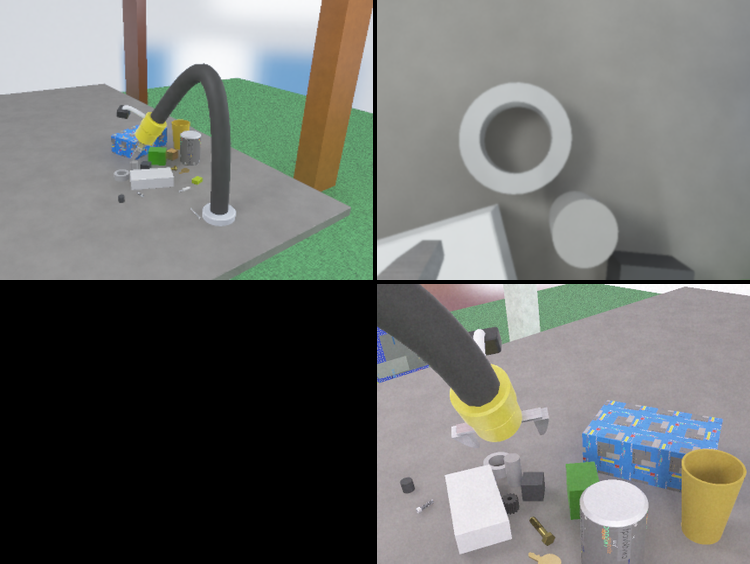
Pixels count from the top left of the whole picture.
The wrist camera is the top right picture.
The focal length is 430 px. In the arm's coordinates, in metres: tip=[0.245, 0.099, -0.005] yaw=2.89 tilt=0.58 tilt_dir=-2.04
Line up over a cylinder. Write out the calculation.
Cylinder: pixel (582, 229)
Where the gripper would land: (586, 228)
Error right in the image ≈ -0.001 m
Error up in the image ≈ 0.000 m
Image right, in the arm's axes = (cos(yaw), sin(yaw)) = (cos(2.89), sin(2.89)) = (-0.969, 0.249)
Image up, in the arm's axes = (-sin(yaw), cos(yaw)) = (-0.249, -0.969)
Move = error right * image right + error up * image up = -0.001 * (-0.969, 0.249) + 0.000 * (-0.249, -0.969) = (0.001, 0.000) m
Target = tip + move = (0.245, 0.099) + (0.001, 0.000) = (0.246, 0.099) m
Length of the move = sqrt(0.001^2 + 0.000^2) = 0.001 m
Lined up to begin with (within 0.02 m)? 0.001 < 0.02, so yes
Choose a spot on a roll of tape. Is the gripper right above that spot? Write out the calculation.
Roll of tape: pixel (481, 122)
Where the gripper would land: (586, 228)
Error right in the image ≈ -0.042 m
Error up in the image ≈ 0.043 m
Image right, in the arm's axes = (cos(yaw), sin(yaw)) = (cos(2.89), sin(2.89)) = (-0.969, 0.249)
Image up, in the arm's axes = (-sin(yaw), cos(yaw)) = (-0.249, -0.969)
Move = error right * image right + error up * image up = -0.042 * (-0.969, 0.249) + 0.043 * (-0.249, -0.969) = (0.030, -0.052) m
Target = tip + move = (0.245, 0.099) + (0.030, -0.052) = (0.275, 0.047) m
Length of the move = sqrt(0.030^2 + (-0.052)^2) = 0.060 m
Lined up (within 0.02 m)? 0.060 >= 0.02, so no
